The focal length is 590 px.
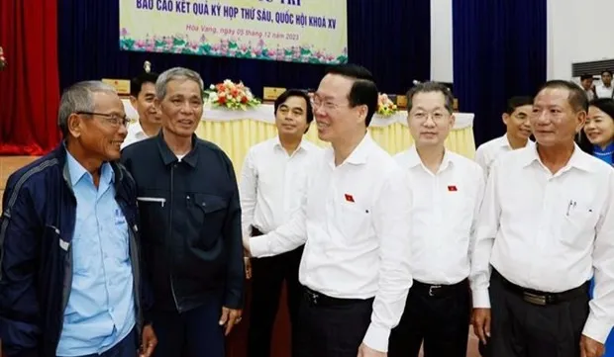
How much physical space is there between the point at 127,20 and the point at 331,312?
20.6ft

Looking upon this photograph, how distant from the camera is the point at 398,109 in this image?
22.0 feet

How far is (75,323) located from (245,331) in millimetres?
1298

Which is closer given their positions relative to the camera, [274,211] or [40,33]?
[274,211]

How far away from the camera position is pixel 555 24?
9336mm

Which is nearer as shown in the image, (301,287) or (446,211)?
(446,211)

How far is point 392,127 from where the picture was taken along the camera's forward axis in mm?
6297

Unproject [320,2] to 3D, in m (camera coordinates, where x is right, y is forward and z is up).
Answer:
(0.19, 8.55, 2.56)

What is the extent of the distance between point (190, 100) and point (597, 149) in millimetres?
2170

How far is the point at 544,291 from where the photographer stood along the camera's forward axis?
6.43ft

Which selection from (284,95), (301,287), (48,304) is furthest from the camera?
(284,95)

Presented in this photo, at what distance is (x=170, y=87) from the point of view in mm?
2051

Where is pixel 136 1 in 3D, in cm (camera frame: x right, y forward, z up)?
(-208, 717, 216)

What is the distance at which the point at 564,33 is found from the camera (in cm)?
919

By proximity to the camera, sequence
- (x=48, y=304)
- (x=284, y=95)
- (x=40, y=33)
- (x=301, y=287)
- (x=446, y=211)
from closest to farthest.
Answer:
(x=48, y=304), (x=446, y=211), (x=301, y=287), (x=284, y=95), (x=40, y=33)

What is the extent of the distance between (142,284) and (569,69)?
8.81 m

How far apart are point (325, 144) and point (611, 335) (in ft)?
11.2

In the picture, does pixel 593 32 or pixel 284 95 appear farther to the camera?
pixel 593 32

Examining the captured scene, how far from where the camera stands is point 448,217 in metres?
2.18

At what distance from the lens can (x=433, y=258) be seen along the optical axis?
2.12 m

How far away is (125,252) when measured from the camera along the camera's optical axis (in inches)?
68.0

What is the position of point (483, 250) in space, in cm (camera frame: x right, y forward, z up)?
(64, 214, -26)

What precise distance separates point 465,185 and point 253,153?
4.26ft
